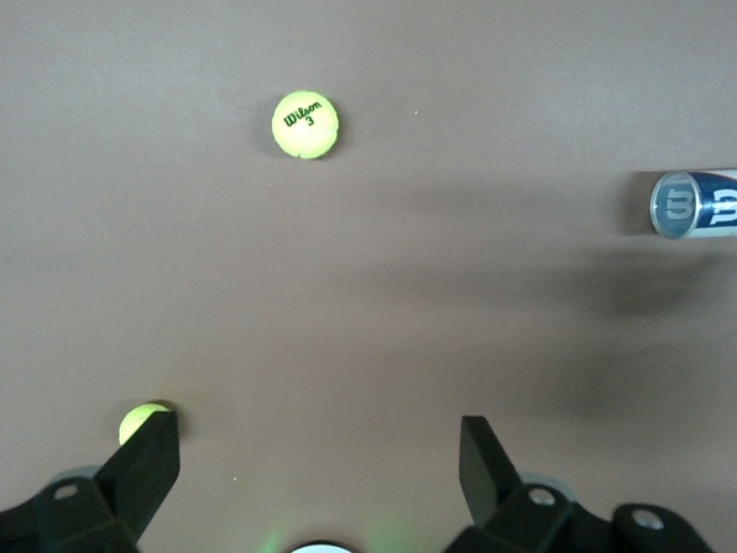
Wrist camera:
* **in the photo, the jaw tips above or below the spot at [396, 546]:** above
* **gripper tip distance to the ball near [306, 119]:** 37.2cm
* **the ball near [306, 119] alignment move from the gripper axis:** left: 3.4cm, up: 17.5cm
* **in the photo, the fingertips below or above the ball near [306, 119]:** below
